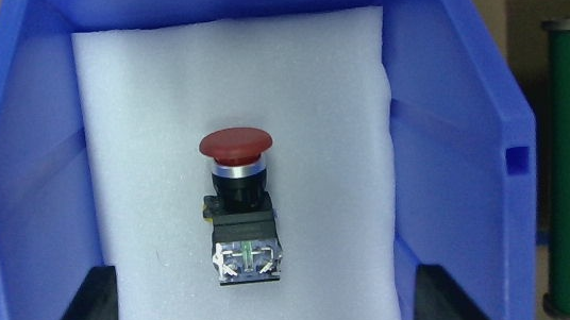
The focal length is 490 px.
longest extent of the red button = 3.7 centimetres
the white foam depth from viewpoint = 27.5 centimetres
